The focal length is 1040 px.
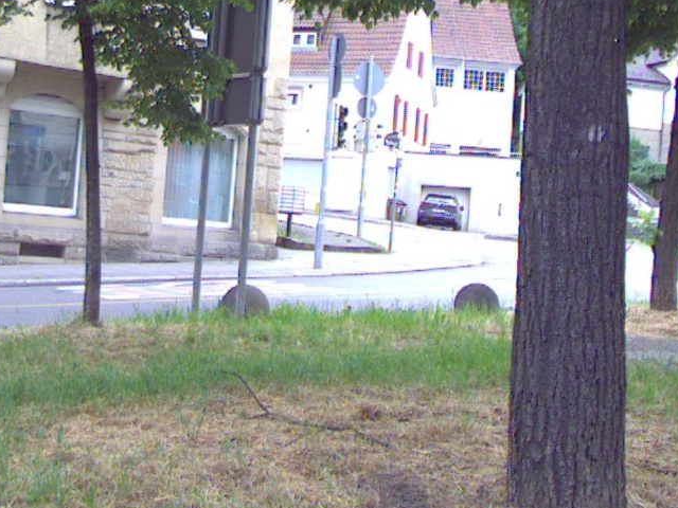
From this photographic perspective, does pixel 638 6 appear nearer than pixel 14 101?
Yes

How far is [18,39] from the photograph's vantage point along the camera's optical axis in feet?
56.3

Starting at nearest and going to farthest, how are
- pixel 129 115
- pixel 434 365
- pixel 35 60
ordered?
1. pixel 434 365
2. pixel 129 115
3. pixel 35 60

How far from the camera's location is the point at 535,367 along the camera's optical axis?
4.16 m

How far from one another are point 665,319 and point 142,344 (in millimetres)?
6524

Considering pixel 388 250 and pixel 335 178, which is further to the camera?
pixel 335 178

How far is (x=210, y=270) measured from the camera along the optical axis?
58.8 ft

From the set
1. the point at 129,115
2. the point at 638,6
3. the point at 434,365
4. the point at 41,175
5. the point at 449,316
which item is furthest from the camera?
the point at 41,175

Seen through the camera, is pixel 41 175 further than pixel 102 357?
Yes

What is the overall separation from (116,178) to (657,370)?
13.8 m

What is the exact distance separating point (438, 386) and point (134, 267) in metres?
11.6

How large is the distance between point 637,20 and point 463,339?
5.78m

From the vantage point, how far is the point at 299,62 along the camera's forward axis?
48058 millimetres

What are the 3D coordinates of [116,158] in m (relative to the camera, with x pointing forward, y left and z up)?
(19.34, 4.24, 1.73)

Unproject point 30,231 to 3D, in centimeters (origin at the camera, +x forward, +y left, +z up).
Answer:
(1824, 559, 38)

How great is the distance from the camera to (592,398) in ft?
20.5

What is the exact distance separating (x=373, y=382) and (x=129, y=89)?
3.68 metres

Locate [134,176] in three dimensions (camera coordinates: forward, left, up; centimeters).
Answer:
(1965, 394, 143)

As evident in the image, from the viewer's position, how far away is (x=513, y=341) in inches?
167

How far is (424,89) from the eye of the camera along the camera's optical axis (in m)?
55.1

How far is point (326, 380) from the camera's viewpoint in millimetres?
6348

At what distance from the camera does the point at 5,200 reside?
18334mm

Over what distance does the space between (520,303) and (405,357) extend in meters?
3.00
